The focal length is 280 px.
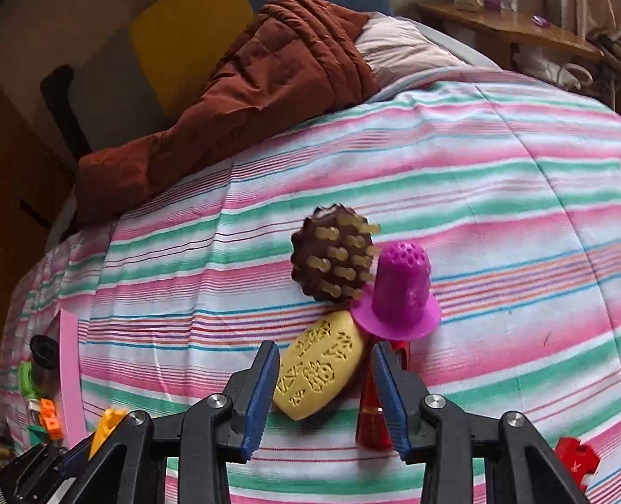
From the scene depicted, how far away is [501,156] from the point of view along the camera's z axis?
0.209m

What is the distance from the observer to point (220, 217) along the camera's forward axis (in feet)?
0.862

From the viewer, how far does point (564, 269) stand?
141mm

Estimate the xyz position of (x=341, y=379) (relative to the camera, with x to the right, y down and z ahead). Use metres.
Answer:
(0.016, 0.069, 0.140)

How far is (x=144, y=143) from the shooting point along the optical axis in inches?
12.57

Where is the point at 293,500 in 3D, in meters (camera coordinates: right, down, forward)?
(-0.013, 0.148, 0.118)

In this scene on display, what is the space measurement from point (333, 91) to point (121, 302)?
0.344 m

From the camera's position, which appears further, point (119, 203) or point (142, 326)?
point (119, 203)

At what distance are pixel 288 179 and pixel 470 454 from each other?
0.845 feet

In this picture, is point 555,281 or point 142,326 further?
point 142,326

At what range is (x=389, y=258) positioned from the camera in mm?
138

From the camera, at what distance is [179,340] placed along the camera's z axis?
0.673 ft

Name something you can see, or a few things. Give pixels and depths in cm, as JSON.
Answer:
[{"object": "red tube", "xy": [372, 415], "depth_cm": 12.1}, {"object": "brush", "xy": [331, 256], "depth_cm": 15.7}]

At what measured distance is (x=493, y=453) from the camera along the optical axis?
0.052 m

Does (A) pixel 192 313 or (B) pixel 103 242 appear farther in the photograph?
(B) pixel 103 242

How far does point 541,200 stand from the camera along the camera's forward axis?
175 mm

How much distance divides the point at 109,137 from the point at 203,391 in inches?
39.09

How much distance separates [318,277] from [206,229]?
0.511ft
